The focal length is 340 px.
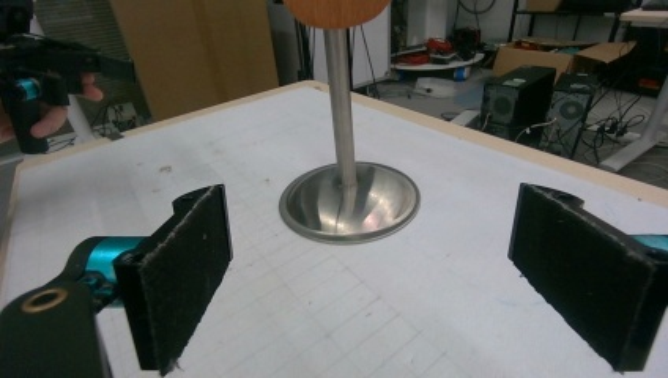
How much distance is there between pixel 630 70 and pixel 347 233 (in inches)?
113.36

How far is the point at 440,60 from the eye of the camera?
2.792 meters

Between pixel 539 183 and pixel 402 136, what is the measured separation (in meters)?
0.185

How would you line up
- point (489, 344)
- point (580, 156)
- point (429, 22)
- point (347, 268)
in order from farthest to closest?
point (429, 22) → point (580, 156) → point (347, 268) → point (489, 344)

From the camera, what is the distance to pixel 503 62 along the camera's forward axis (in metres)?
2.452

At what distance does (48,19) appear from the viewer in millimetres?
2017

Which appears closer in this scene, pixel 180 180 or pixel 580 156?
pixel 180 180

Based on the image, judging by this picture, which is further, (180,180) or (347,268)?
(180,180)

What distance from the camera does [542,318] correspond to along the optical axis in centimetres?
22.1

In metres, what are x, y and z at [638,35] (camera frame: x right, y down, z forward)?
(1.952, -0.980, 2.181)

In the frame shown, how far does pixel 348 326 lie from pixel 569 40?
126.91 inches

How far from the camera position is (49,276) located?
0.982ft

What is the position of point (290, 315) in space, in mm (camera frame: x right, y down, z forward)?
(-30, 90, 242)

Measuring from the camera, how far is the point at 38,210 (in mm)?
400

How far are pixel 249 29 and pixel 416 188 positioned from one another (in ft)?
6.158

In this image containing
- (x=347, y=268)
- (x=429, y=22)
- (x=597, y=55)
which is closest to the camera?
(x=347, y=268)

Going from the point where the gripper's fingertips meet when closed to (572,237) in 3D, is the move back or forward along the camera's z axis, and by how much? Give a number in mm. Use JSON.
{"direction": "back", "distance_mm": 37}

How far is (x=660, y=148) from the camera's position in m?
1.507

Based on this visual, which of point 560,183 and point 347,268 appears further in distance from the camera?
point 560,183

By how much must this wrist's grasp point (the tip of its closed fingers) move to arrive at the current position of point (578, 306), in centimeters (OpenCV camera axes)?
(4.6, 2.0, -3.7)

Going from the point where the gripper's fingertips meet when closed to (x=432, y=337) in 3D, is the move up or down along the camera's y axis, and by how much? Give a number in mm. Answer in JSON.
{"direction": "down", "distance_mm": 89}

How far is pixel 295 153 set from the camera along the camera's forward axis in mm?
465

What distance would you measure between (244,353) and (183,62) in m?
1.920

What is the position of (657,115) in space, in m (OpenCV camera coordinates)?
(1.319, -0.296, 1.386)

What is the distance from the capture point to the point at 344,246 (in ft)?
0.977

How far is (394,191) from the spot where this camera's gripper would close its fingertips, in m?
0.243

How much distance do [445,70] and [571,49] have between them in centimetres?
89.6
